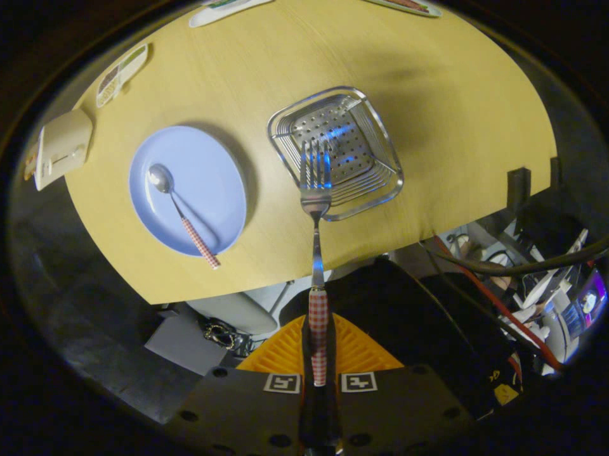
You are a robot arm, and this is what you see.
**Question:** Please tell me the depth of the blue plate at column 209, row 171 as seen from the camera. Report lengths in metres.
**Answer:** ~0.239 m

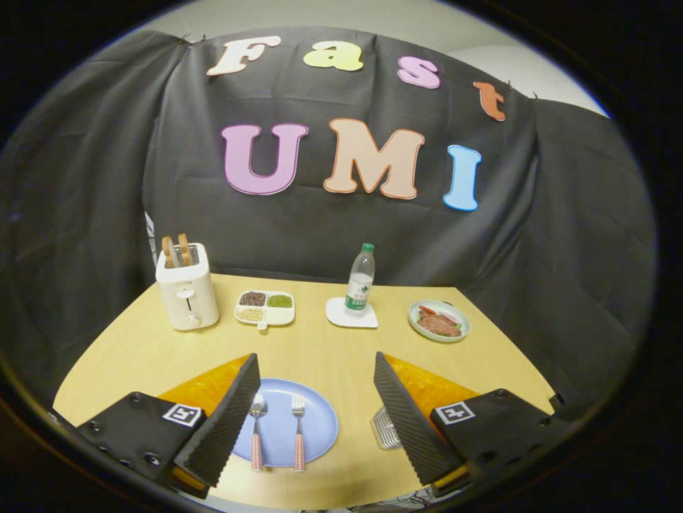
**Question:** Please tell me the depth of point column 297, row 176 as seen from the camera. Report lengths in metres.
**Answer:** ~0.712 m

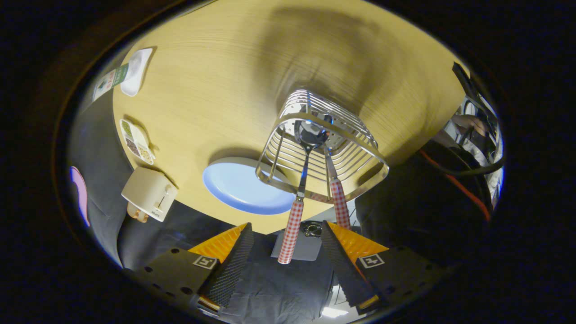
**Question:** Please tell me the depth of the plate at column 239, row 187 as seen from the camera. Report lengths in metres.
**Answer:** ~0.323 m

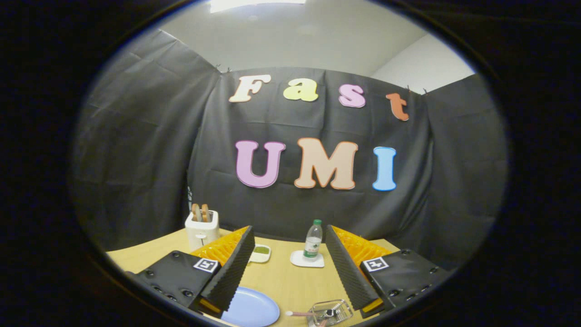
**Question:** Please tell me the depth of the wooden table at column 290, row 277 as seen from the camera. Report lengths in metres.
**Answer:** ~0.387 m

